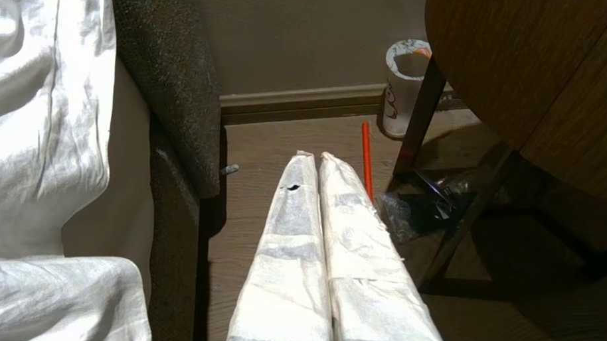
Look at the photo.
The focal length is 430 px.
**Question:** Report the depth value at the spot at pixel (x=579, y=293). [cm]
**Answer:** Approximately 75.5 cm.

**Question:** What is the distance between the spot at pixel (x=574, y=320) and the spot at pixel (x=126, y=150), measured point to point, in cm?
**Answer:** Close to 75.8 cm.

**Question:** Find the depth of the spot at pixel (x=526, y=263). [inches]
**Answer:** Depth: 30.7 in.

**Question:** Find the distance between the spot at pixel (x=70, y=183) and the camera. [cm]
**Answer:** Maybe 23.9 cm.

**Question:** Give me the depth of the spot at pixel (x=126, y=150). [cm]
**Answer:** The depth is 40.9 cm.

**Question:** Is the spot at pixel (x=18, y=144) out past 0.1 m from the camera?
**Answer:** yes

